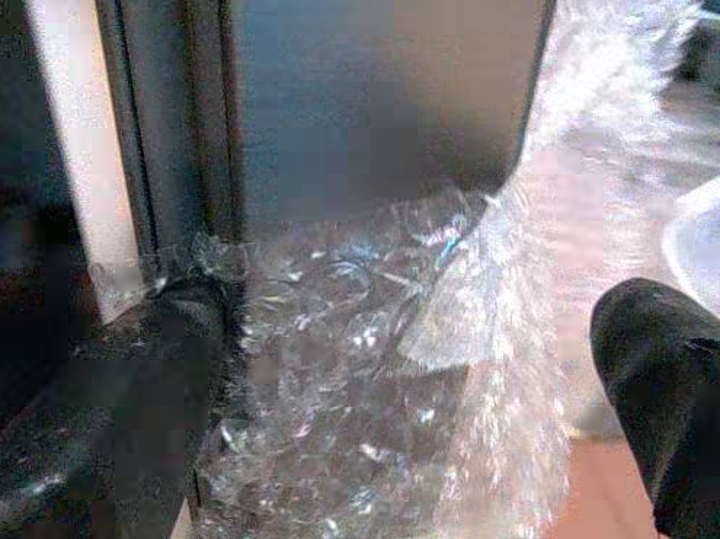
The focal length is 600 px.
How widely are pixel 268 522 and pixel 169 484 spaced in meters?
0.06

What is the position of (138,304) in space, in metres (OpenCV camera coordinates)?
(-0.033, 0.005, 0.088)

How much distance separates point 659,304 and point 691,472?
0.081ft

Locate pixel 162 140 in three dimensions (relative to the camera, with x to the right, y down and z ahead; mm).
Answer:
(-29, -19, 89)

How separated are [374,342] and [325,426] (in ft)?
0.06

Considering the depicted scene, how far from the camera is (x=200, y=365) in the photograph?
0.268ft

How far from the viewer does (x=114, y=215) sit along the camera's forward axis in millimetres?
102

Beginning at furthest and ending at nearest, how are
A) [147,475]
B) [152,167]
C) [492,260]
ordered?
[492,260] → [152,167] → [147,475]

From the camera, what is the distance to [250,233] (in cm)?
9.6

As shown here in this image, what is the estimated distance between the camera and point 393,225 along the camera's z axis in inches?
4.07

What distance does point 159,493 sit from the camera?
7.3cm

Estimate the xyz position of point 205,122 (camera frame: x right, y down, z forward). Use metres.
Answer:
(-0.023, -0.021, 0.088)

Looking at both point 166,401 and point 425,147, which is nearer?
point 166,401

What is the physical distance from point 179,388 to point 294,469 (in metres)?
0.05

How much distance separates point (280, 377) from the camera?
103 mm

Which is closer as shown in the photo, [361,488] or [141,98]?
[141,98]

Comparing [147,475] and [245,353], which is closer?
[147,475]

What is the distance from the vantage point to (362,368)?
0.11 m

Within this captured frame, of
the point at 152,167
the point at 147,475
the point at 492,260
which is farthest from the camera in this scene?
the point at 492,260

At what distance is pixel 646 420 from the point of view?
0.271 ft

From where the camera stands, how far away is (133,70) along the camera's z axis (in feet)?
0.28
